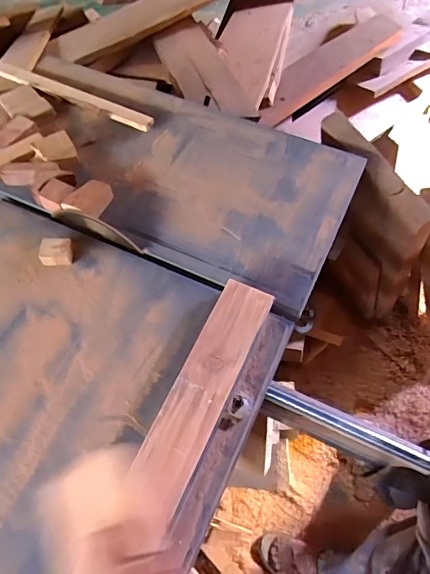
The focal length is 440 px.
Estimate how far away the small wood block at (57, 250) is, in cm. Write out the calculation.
Edge pixels: (38, 254), (73, 254)
Real span ≈ 6.4 cm
Span in pixels = 73 - 38 = 35 px
Distance = focal length × real span / span in pixels = 440 × 6.4 / 35 = 80.5 cm
